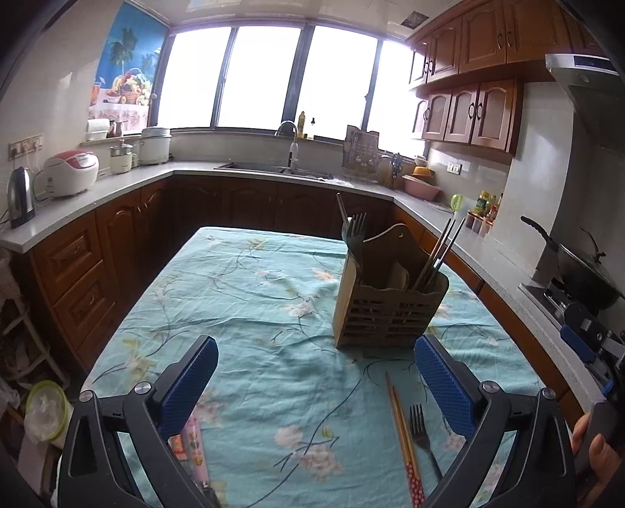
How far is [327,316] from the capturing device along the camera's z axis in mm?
436

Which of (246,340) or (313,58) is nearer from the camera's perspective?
(246,340)

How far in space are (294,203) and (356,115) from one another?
112.5cm

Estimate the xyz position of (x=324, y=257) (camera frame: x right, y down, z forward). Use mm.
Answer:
(26, -31, 644)

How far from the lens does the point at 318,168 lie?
6.232 ft

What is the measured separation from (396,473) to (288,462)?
0.411 feet

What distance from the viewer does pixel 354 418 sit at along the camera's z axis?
26.9 cm

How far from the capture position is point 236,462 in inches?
7.49

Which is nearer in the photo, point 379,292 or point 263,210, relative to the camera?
point 379,292

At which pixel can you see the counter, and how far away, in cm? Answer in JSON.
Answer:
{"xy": [250, 313], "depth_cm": 40.6}

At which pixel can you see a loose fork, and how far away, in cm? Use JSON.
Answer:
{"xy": [422, 434], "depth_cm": 24.4}

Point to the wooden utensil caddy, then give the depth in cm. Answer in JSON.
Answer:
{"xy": [387, 301], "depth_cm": 34.2}

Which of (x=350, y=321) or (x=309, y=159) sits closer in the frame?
(x=350, y=321)

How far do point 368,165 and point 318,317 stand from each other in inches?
69.99

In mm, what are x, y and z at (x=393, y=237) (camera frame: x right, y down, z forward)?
(122, -50, 365)

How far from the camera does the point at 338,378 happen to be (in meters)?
0.323

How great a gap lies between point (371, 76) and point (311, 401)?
2.354 metres

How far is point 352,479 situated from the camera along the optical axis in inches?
7.57

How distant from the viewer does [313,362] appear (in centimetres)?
34.1

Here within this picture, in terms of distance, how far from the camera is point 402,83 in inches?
65.17
